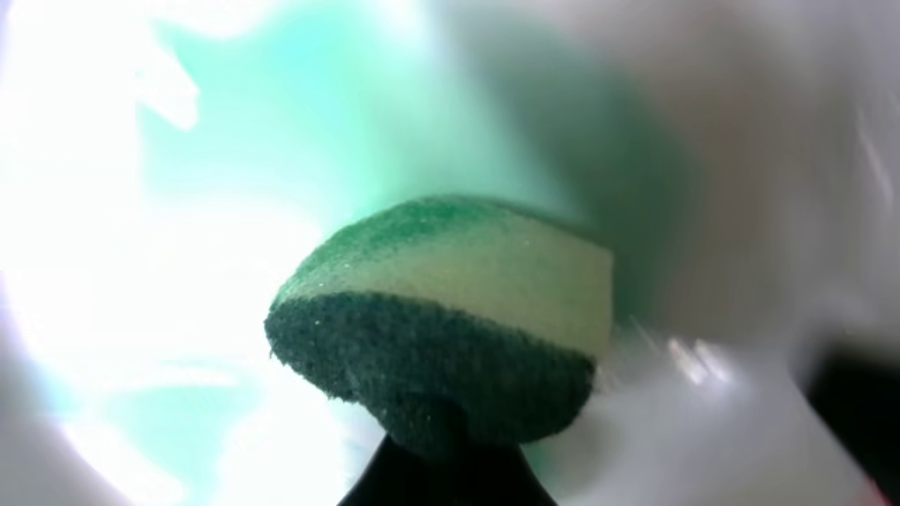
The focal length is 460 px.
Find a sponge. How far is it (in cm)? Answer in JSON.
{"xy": [439, 318], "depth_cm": 6.7}
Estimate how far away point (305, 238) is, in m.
0.079
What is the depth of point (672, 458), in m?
0.112
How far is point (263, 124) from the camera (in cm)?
7.2
